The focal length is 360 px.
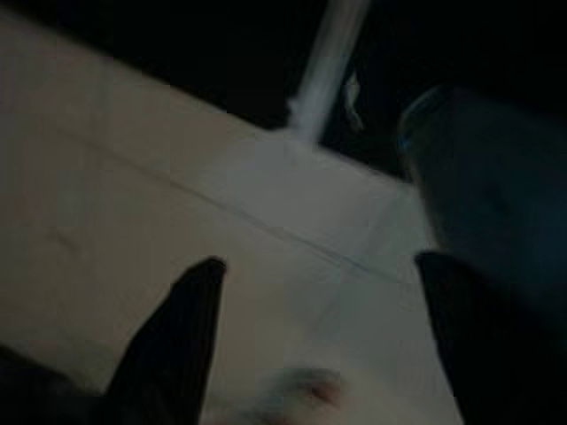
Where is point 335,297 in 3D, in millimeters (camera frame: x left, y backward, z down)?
(-107, -826, 194)

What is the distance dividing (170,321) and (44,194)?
91.6cm

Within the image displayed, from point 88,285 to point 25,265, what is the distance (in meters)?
0.161

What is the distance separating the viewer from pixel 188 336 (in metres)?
0.076

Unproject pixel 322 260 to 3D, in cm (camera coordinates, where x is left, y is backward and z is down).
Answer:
(-7.5, -78.5, 10.5)

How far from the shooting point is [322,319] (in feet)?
2.823

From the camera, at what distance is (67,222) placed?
83.1 cm

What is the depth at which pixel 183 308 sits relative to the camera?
3.15 inches

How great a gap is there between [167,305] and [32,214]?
0.940 meters

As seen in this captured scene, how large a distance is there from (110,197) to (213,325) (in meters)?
0.807

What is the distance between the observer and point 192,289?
84 mm

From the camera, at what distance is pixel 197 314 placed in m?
0.082

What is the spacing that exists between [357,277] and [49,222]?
2.353 feet

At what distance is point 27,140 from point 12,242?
248 millimetres

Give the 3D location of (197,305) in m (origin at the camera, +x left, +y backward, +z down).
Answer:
(0.021, -0.082, 0.021)

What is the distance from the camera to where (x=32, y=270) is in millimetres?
879

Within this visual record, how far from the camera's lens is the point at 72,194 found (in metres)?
0.816

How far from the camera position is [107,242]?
0.832 meters
